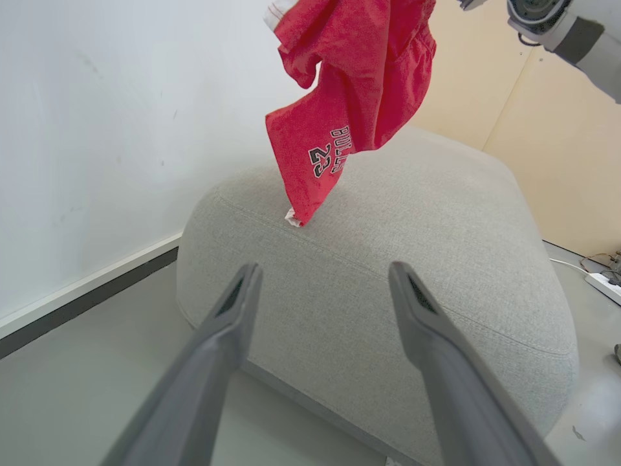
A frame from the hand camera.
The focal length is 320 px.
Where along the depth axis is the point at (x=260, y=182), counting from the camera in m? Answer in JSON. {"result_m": 0.469}
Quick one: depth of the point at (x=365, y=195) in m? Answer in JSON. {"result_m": 0.482}
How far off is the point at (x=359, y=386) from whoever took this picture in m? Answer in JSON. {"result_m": 0.400}
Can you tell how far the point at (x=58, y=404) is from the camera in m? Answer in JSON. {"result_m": 0.457}
